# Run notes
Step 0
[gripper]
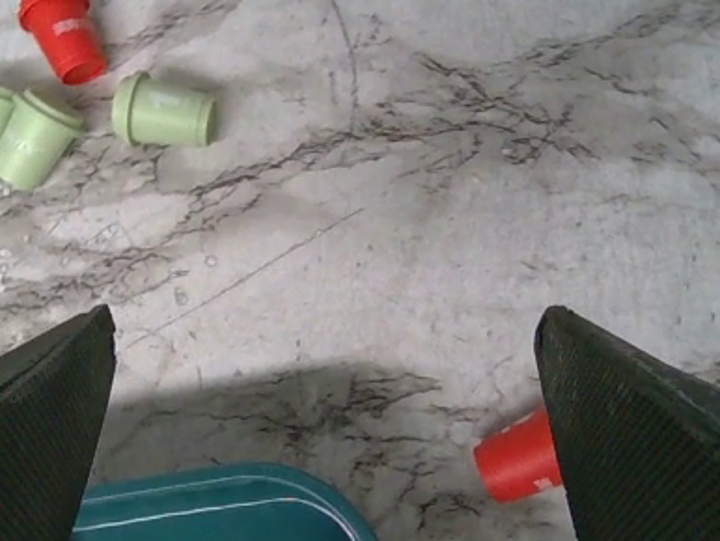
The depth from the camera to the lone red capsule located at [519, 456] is 28 cm.
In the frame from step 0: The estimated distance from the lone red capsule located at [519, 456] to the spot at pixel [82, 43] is 28 cm.
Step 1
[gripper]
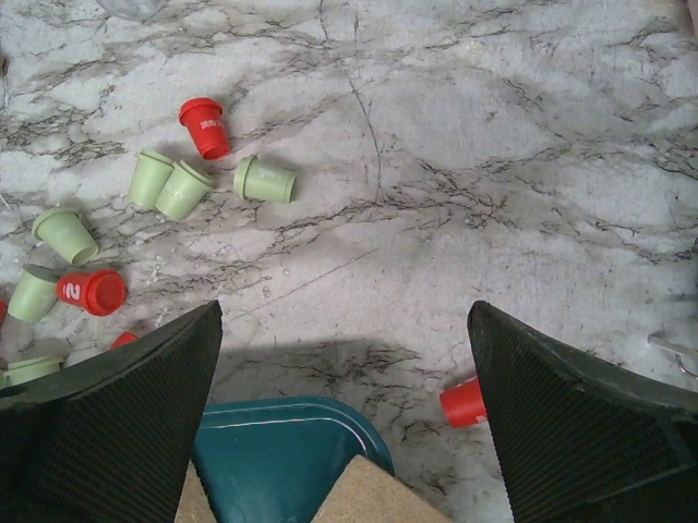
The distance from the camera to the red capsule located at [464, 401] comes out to 28 cm.
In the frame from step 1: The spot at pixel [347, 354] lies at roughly 32 cm from the camera.
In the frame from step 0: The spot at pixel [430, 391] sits 32 cm from the camera.
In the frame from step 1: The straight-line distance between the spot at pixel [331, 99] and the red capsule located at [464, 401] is 26 cm.
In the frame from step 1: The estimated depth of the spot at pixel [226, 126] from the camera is 37 cm.
